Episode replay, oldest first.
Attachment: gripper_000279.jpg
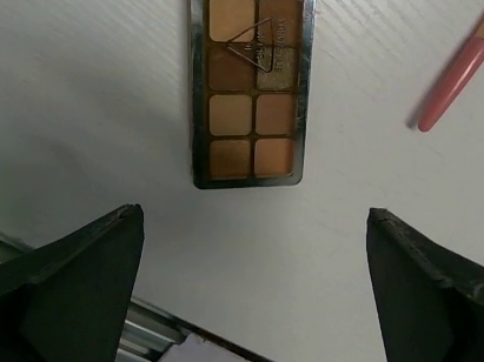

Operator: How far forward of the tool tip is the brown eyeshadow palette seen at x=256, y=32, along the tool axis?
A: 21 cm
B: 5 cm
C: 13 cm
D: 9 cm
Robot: D
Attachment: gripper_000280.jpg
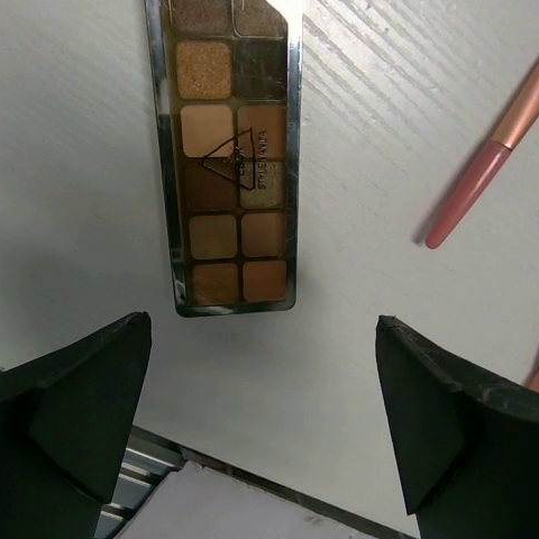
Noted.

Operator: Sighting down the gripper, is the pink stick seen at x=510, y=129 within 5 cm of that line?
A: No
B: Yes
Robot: A
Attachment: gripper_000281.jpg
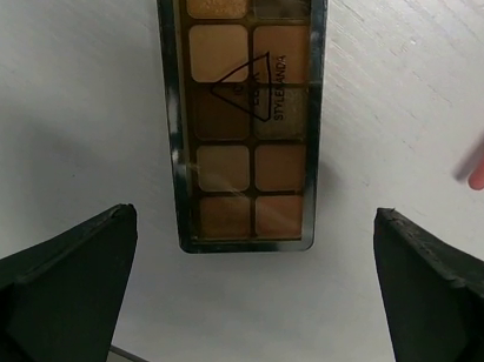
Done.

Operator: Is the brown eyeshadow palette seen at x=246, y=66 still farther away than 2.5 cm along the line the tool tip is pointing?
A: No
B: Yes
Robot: B
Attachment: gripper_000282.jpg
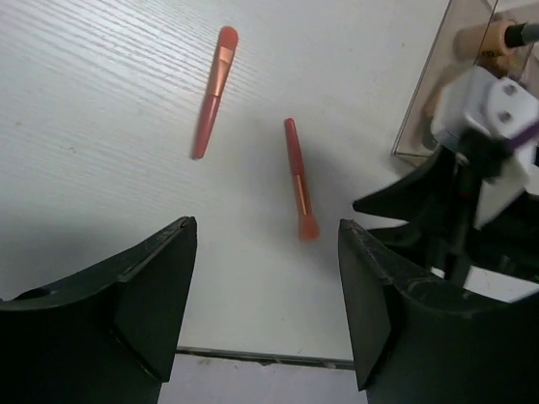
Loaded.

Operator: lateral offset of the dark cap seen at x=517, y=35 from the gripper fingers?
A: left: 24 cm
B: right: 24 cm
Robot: B
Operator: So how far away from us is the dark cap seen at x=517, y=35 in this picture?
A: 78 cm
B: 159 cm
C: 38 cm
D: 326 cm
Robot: C
